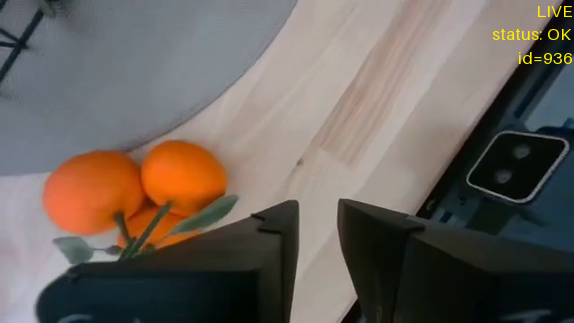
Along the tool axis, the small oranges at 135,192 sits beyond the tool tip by 36 millimetres.
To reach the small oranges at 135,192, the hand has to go left.
